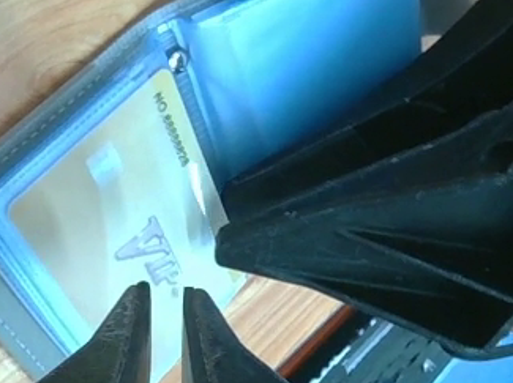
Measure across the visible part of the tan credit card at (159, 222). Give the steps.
Real size ≈ 5.2 cm
Opposite edges: (71, 302), (211, 176)
Apparent size = √((211 - 71)² + (302 - 176)²) = 188 px
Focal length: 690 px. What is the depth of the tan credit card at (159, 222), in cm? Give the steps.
Depth = focal length · real size / apparent size = 690 · 5.2 / 188 = 19.1 cm
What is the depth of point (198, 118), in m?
0.181
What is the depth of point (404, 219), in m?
0.173
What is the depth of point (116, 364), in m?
0.097
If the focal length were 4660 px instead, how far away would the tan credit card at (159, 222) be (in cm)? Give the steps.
Depth = focal length · real size / apparent size = 4660 · 5.2 / 188 = 128.9 cm
